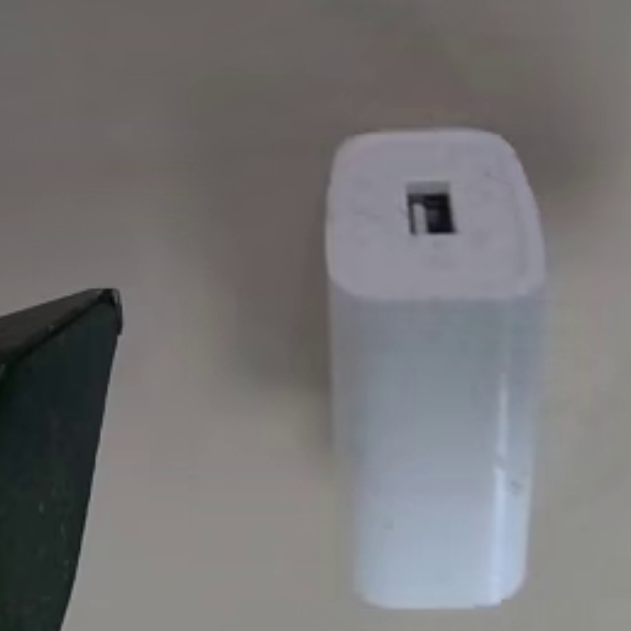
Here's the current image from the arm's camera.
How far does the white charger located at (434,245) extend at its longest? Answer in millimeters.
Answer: Looks like 57 mm.
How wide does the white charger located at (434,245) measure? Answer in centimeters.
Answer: Looks like 2.2 cm.
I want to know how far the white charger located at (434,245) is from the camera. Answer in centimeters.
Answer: Maybe 10.1 cm.
